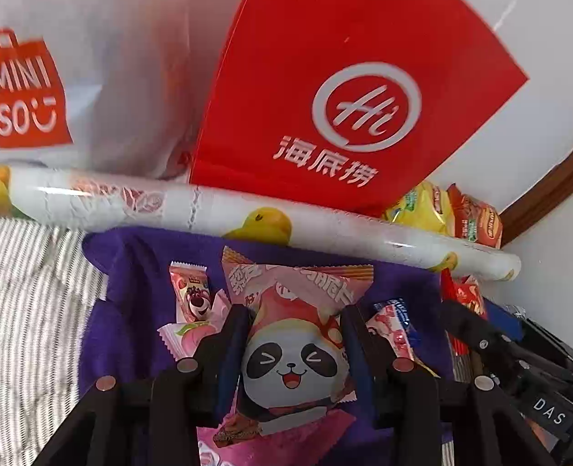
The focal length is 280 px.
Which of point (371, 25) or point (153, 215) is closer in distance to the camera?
point (371, 25)

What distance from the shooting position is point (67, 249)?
19.0 cm

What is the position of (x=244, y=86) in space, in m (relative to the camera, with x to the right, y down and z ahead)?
(-0.029, -0.101, 0.173)

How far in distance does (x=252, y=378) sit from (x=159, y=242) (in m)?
0.146

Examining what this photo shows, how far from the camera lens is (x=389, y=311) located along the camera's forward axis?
0.260 metres

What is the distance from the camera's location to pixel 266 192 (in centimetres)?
27.0

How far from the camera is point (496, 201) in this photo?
511 millimetres

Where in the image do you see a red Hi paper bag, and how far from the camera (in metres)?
[354,75], 0.165 metres

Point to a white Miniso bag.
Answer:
[48,75]

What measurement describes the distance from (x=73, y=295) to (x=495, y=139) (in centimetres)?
60.0

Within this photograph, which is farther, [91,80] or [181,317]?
[181,317]

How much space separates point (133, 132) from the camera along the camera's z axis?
18.2 cm

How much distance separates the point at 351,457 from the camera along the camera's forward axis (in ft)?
0.610

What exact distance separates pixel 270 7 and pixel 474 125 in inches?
7.71

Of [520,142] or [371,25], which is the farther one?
[520,142]

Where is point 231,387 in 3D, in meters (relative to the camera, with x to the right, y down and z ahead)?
(-0.018, 0.048, 0.077)

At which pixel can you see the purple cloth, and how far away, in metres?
[135,284], 0.182 metres

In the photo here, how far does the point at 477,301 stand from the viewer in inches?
6.17

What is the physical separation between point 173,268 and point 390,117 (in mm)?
204

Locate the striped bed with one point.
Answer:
(3,316)

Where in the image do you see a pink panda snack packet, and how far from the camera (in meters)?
(294, 353), 0.094 meters

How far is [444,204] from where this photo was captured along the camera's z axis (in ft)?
1.306
